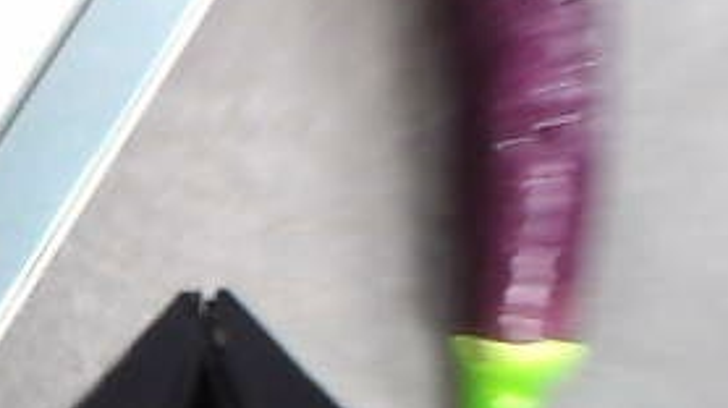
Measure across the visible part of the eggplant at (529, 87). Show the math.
Actual size ≈ 3.4 cm
Edges: (458, 91), (604, 83)
Size in pixels = sqrt((604 - 458)^2 + (91 - 83)^2) = 146 px
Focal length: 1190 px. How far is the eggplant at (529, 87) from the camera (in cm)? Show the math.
Distance = focal length * actual size / size in pixels = 1190 * 3.4 / 146 = 27.7 cm
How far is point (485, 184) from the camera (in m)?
0.280
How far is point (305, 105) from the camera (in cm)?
30.0
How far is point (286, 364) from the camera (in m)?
0.110
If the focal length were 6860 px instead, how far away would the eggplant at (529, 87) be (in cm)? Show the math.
Distance = focal length * actual size / size in pixels = 6860 * 3.4 / 146 = 159.8 cm
